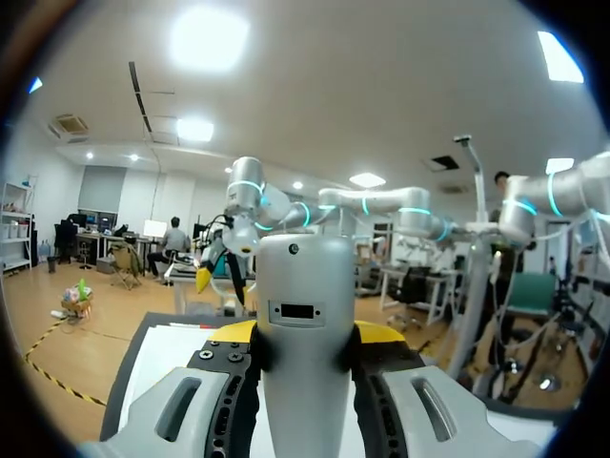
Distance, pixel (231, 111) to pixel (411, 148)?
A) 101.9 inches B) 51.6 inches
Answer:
A
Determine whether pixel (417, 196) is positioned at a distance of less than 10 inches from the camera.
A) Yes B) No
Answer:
B
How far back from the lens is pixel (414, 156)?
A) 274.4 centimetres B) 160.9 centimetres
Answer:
A
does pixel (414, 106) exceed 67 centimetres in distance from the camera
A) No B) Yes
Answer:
B
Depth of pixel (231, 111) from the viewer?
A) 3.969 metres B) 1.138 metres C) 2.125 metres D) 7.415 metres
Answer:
C
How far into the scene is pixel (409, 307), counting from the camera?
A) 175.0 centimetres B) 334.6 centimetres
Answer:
B
